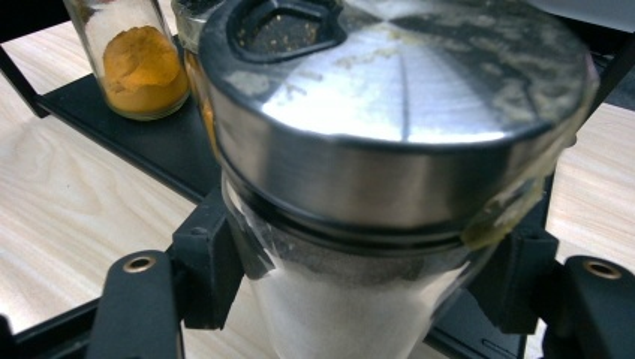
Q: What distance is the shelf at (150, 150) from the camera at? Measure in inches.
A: 10.1 in
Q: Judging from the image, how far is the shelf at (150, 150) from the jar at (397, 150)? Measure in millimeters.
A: 258 mm
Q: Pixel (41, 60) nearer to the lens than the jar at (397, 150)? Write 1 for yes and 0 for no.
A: 0
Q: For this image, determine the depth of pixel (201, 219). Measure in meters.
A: 0.077 m
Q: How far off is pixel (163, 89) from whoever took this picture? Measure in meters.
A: 0.268 m
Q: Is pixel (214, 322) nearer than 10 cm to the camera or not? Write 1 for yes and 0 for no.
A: 1
